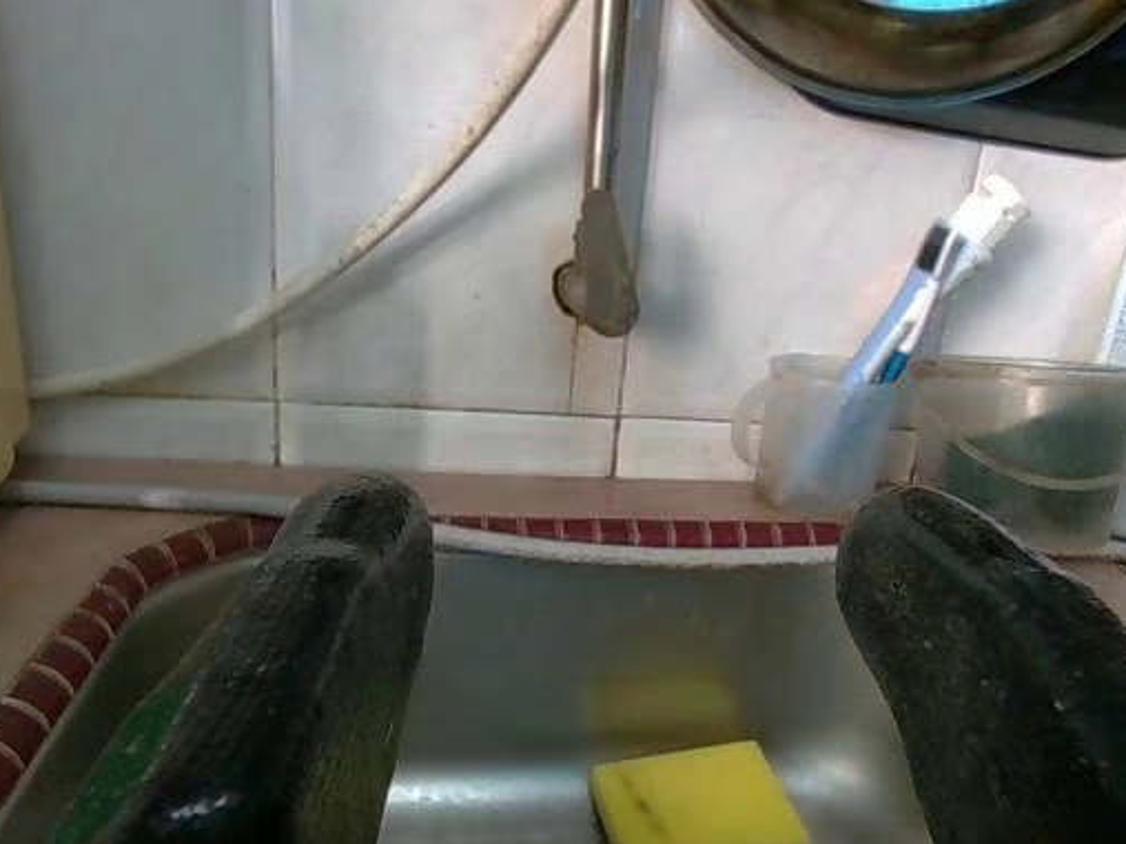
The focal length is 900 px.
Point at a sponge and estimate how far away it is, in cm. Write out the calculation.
Location: (701, 814)
Opposite edges: (601, 832), (792, 805)
Size in pixels = √((792 - 601)² + (832 - 805)²) = 193 px
True size ≈ 10.0 cm
Distance = focal length · true size / size in pixels = 900 · 10.0 / 193 = 46.6 cm
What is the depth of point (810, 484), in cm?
48.4
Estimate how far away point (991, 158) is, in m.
0.504
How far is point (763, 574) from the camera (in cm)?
46.3
